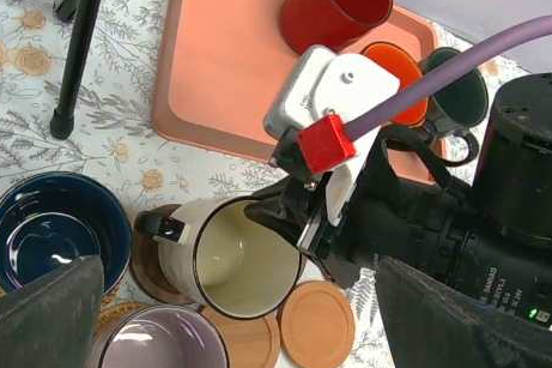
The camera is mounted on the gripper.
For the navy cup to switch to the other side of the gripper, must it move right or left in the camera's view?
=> right
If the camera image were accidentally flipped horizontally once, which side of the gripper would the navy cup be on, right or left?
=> right
